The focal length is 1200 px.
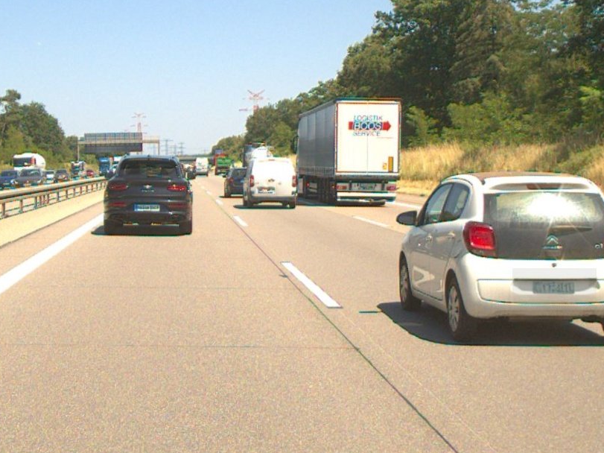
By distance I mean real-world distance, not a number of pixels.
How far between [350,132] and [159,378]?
37.8 meters

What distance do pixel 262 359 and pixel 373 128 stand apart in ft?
122

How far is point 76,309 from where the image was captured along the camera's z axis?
42.0ft

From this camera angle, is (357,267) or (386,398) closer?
(386,398)

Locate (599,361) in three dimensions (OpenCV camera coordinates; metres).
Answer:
(2.38, 1.03, 10.02)

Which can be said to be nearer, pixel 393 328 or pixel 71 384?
pixel 71 384

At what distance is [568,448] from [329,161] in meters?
42.6

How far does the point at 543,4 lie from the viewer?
77.8 m

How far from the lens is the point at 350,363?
965 cm

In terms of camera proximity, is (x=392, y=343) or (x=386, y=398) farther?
(x=392, y=343)

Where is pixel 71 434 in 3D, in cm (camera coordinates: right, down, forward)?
(-131, 112, 679)

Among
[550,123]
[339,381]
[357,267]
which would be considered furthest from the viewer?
[550,123]

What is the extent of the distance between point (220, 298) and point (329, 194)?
3597 cm

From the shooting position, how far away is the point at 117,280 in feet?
52.6

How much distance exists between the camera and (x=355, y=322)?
12.1 metres

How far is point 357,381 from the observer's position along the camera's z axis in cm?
883

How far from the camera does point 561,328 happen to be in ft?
30.9

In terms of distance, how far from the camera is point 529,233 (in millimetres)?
9552

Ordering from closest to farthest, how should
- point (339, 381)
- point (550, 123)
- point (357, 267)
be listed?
point (339, 381) < point (357, 267) < point (550, 123)

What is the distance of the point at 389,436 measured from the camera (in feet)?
23.2

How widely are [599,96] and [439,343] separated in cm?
5213

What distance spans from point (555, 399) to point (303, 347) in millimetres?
2704

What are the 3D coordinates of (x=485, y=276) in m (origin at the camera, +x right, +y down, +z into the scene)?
(1.49, 0.39, 10.05)
